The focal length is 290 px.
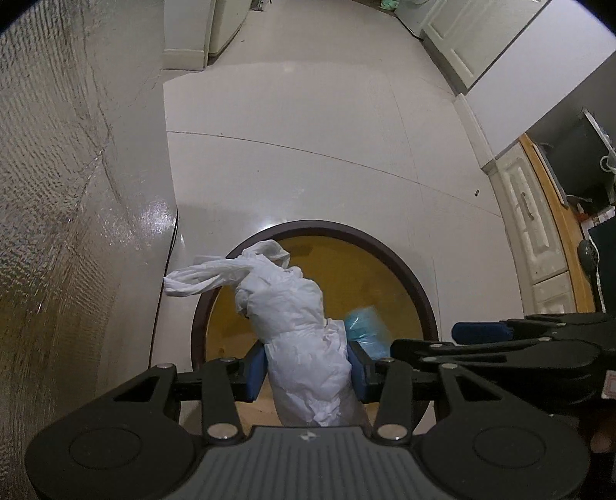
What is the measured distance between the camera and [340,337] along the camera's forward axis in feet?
0.436

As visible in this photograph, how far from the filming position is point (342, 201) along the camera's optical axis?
25.35 inches

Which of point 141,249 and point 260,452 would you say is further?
point 141,249

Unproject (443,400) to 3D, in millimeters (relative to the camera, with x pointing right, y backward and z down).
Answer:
(42, -76, 36)

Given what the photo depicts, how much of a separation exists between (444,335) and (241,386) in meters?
0.629

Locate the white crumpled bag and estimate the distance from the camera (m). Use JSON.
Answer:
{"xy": [304, 335], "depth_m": 0.125}

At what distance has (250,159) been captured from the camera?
0.610 metres

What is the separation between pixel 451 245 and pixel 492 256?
0.197 metres

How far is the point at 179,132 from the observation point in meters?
0.583

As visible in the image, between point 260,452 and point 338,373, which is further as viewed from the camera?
point 338,373

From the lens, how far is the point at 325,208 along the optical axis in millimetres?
624

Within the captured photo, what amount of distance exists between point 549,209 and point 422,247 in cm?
48.4

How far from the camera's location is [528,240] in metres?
0.728

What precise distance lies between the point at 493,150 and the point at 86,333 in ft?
4.092

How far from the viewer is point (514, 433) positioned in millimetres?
49

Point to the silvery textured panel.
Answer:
(58, 192)

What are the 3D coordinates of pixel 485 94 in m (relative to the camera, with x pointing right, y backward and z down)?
(0.767, -0.863, -0.805)

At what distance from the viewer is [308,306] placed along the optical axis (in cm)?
13.0

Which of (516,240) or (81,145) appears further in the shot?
(516,240)
